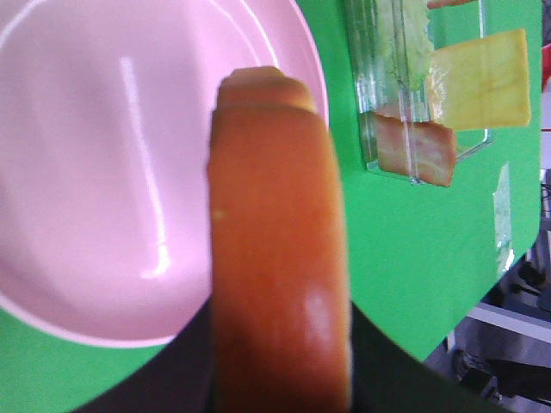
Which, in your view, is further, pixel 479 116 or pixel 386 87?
pixel 479 116

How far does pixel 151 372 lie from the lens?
0.071 m

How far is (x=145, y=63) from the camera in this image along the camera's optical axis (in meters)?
0.218

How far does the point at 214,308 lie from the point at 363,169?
0.991ft

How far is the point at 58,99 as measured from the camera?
0.190 metres

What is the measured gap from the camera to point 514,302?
200.4 cm

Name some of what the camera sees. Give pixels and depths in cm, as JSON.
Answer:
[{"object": "orange-brown crust", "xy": [277, 259], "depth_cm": 6.0}]

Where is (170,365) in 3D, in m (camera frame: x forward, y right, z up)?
(0.073, -0.018, -0.030)

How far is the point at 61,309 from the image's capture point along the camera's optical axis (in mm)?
183

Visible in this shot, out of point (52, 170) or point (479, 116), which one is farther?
point (479, 116)

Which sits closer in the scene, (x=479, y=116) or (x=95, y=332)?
(x=95, y=332)

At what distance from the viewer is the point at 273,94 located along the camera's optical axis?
8.0 centimetres

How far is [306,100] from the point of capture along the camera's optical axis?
0.278 ft

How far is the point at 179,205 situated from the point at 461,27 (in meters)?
0.309

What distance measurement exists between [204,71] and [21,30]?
0.297ft

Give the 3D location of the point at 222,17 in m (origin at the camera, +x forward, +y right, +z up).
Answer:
(0.242, -0.029, 0.096)

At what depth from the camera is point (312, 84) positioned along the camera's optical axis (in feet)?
0.894

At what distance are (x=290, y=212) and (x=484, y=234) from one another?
52.0 cm
